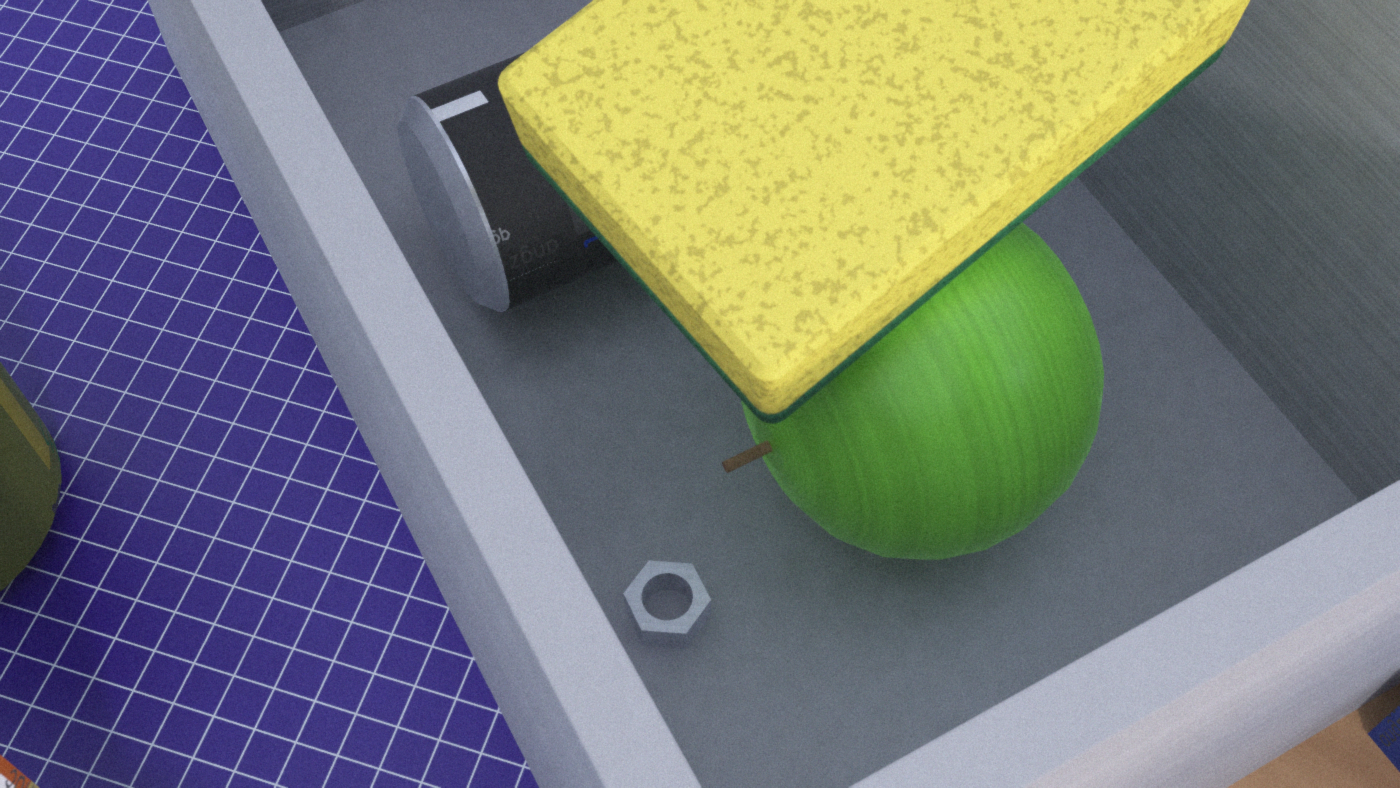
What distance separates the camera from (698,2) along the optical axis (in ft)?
0.880

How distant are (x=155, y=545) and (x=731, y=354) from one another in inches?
6.26

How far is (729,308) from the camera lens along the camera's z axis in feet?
0.829

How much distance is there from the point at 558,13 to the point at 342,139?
71 millimetres

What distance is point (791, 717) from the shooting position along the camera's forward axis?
0.319 m

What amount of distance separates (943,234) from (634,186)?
52mm

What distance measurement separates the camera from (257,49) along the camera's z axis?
0.258 meters

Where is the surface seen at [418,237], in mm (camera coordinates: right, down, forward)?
(-70, -39, 384)

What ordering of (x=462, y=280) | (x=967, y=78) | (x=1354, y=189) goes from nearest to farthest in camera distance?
1. (x=967, y=78)
2. (x=1354, y=189)
3. (x=462, y=280)

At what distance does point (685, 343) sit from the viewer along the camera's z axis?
1.207 ft

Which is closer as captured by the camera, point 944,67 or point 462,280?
point 944,67

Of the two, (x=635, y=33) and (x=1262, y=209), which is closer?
(x=635, y=33)

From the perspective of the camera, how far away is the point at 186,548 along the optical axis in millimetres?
343

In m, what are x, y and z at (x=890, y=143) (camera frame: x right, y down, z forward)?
(0.032, -0.042, 0.259)

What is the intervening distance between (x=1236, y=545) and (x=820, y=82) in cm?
15.2

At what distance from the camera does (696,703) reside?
0.321 metres

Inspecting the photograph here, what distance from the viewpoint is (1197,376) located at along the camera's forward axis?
0.363m
